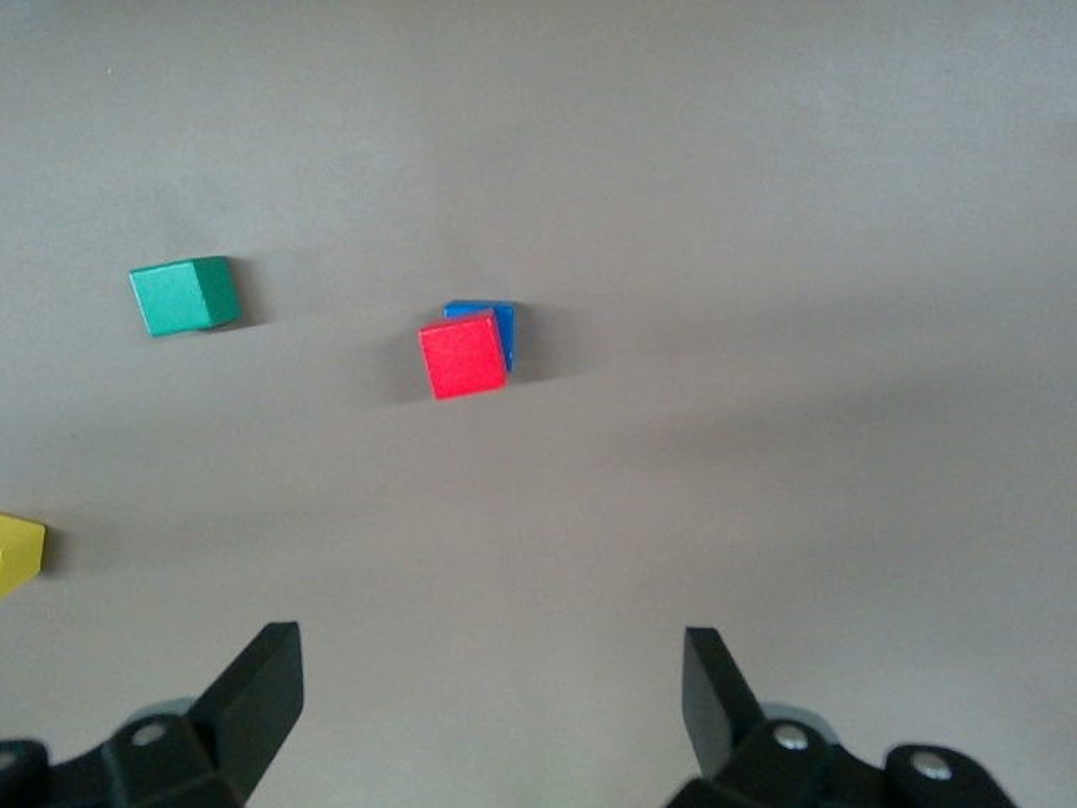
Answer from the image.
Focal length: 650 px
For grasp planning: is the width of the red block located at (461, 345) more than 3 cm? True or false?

true

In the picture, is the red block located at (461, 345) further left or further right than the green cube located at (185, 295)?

right

